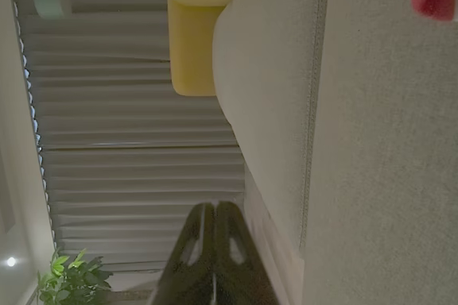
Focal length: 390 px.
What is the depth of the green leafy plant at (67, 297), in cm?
356.0
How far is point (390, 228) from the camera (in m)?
0.232
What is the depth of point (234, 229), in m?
0.090
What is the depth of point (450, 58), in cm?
17.8
